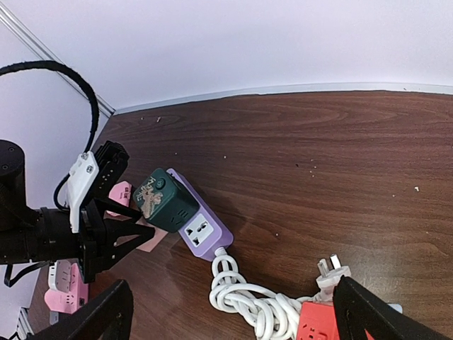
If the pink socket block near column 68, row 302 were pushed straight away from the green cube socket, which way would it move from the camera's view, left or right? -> left
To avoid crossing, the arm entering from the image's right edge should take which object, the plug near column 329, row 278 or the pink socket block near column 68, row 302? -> the plug
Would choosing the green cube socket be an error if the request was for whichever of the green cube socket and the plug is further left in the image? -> no
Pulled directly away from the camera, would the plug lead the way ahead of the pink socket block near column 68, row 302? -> no
